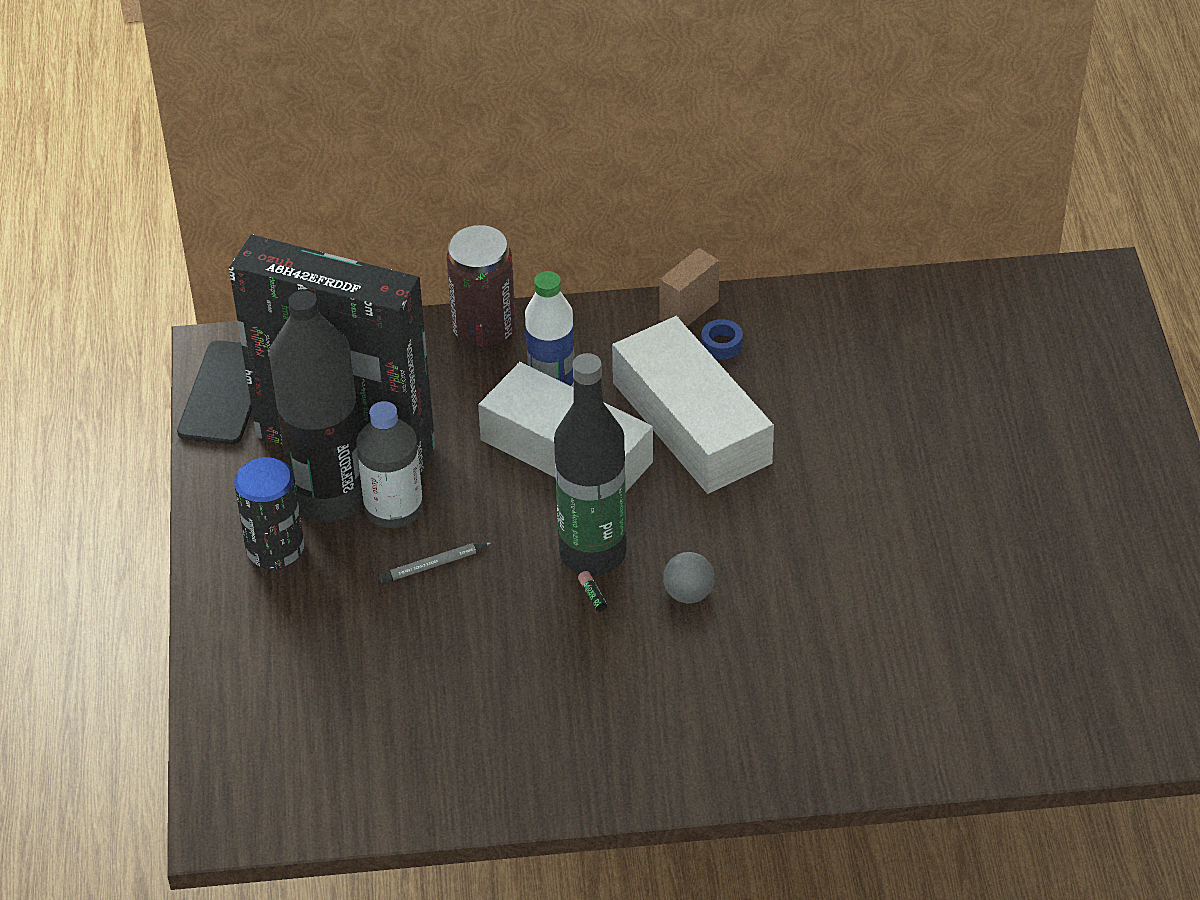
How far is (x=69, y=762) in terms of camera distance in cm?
378.8

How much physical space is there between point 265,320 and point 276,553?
0.853 ft

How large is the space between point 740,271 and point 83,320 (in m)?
1.14

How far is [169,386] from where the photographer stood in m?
4.27

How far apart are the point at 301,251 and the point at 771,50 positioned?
0.82 m

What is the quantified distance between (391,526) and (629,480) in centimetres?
27.7

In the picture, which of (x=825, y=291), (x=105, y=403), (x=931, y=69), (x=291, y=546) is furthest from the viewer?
(x=105, y=403)

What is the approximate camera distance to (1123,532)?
10.222ft

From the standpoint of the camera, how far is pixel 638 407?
3.25 meters

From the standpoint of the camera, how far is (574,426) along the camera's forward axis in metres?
2.94

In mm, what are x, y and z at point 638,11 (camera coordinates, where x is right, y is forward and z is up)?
(49, 3503, 556)

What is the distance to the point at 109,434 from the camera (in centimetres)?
420.1

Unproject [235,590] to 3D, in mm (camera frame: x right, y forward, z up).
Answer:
(-407, 3082, -157)

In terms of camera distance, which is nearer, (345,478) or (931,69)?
(345,478)

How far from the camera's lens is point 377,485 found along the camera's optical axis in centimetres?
308.9

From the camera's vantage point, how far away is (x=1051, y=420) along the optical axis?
3.23m

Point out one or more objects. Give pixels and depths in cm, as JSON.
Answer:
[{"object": "phone", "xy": [218, 397], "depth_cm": 327.2}]

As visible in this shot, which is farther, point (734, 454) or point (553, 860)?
point (553, 860)
